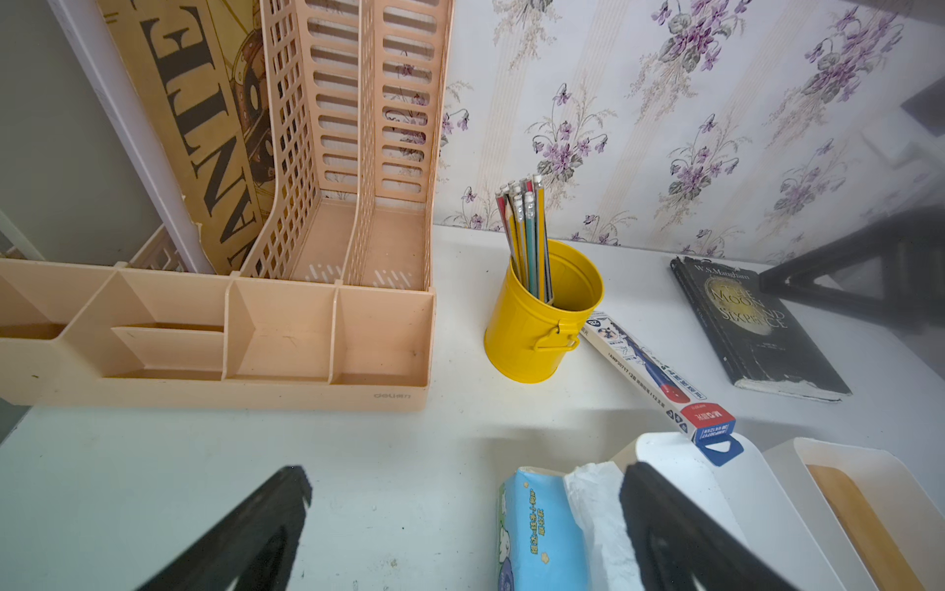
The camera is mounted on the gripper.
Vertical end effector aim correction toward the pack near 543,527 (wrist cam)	down
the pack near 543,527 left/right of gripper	right
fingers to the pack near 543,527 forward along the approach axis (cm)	7.1
